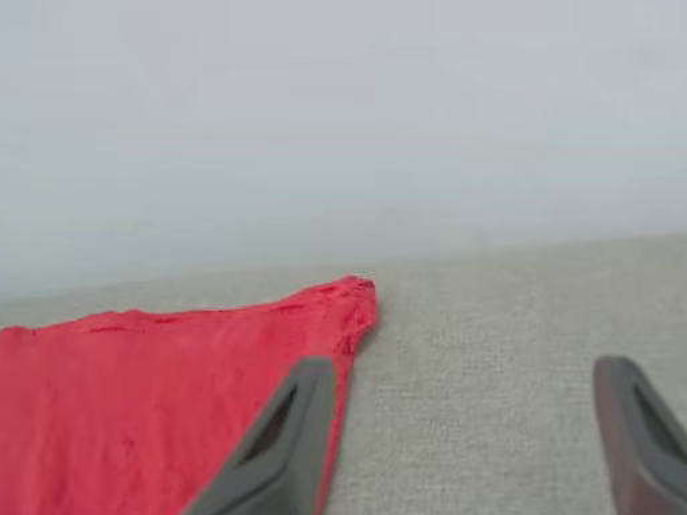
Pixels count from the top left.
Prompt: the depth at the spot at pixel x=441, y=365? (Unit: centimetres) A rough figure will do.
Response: Measured from the camera, the spot at pixel x=441, y=365 is 35cm away.

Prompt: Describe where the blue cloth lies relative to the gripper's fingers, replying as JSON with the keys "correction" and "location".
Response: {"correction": "the cloth is red, not blue", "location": "at the lower left, partly behind the left finger"}

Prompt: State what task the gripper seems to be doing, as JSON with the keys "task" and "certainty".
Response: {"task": "handling a piece of fabric, perhaps reaching to grasp or fold it", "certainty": "low"}

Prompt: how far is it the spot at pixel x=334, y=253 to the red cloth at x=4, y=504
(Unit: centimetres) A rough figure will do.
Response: Measured in 3D, the distance from the spot at pixel x=334, y=253 to the red cloth at x=4, y=504 is 39cm.

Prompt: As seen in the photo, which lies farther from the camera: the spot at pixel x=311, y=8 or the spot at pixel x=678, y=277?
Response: Between the spot at pixel x=311, y=8 and the spot at pixel x=678, y=277, the greater distance from the camera belongs to the spot at pixel x=311, y=8.

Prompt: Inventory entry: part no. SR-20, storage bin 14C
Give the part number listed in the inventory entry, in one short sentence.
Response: The part number listed is SR-20.

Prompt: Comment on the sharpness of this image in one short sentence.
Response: The image is rather soft, with the gripper's fingers looking blurry.

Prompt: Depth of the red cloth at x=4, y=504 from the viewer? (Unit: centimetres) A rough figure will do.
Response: The distance between the camera and the red cloth at x=4, y=504 comes out to 33cm.

